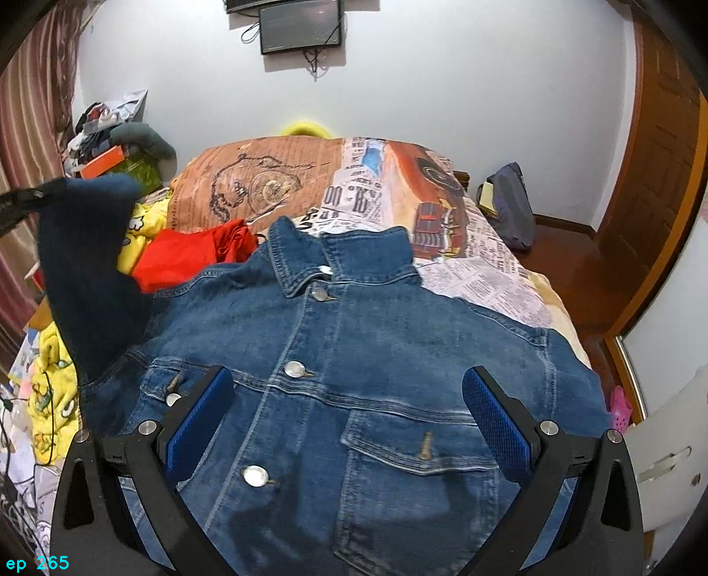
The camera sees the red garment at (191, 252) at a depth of 17 inches.
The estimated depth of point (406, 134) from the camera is 49 inches.
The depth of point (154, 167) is 52 inches.
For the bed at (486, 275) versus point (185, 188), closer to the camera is the bed at (486, 275).
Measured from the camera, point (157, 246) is 18 inches away.
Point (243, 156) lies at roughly 24 inches from the camera.
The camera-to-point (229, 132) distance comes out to 50 inches.
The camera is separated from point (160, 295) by 13 inches.
